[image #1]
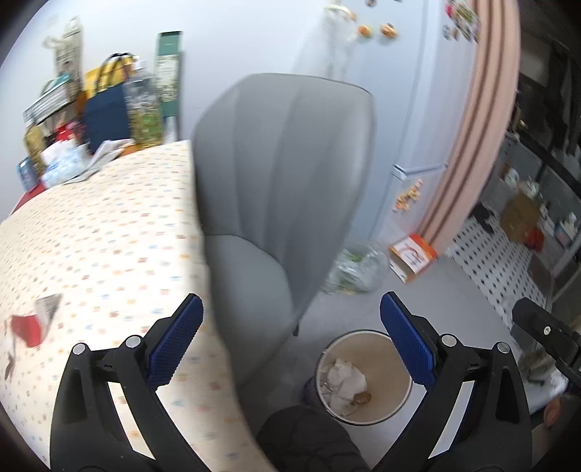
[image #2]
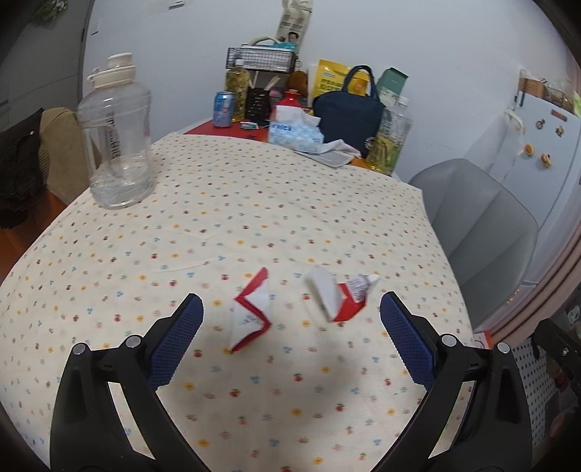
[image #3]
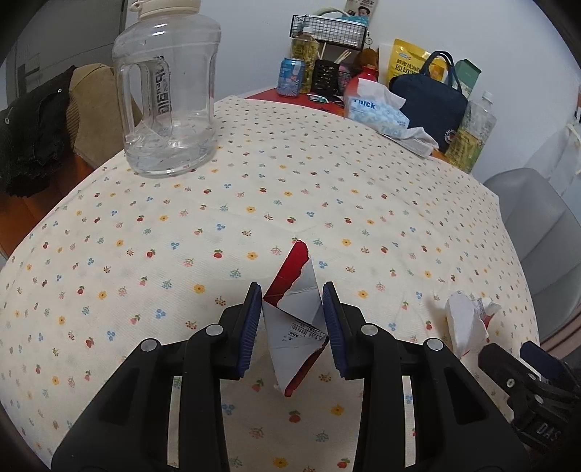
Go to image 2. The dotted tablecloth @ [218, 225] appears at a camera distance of 285 mm.
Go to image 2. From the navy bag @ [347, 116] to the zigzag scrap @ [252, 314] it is 596 mm.
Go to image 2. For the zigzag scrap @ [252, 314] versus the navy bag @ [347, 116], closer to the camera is the zigzag scrap.
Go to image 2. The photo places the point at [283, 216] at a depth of 326 mm.
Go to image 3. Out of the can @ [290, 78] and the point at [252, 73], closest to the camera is the can @ [290, 78].
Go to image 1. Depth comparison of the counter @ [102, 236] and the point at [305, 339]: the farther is the point at [305, 339].
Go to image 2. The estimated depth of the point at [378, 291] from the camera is 253 mm.
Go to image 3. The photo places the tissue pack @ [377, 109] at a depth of 403 mm.
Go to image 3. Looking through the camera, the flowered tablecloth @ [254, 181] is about 231 mm away.
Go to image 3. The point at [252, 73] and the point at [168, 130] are 834 mm apart.
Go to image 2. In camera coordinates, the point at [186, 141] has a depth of 488 mm.
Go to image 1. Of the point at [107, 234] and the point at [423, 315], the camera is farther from the point at [423, 315].
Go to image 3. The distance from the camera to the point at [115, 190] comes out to 191 mm.
